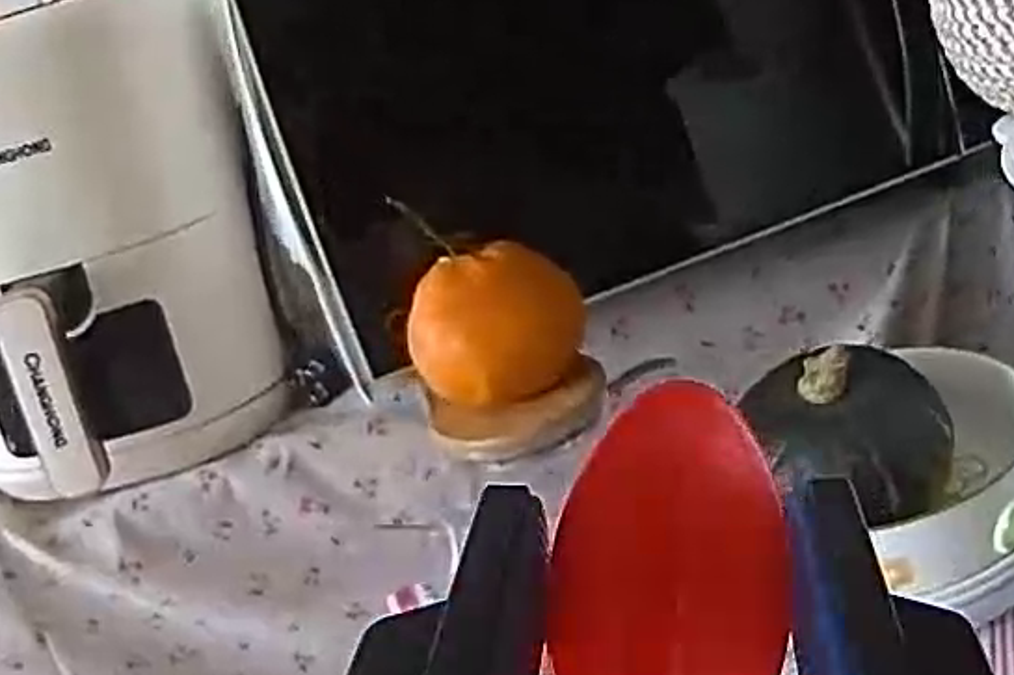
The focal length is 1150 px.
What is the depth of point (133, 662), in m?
0.619
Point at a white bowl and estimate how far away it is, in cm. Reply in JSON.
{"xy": [1001, 449], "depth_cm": 46.7}
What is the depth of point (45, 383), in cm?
53.7
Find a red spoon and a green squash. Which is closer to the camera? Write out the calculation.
Red spoon: at (670, 549), depth ≈ 12.4 cm
Green squash: at (856, 415), depth ≈ 46.3 cm
Comparison: 12.4 < 46.3
Answer: red spoon
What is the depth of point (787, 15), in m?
0.636
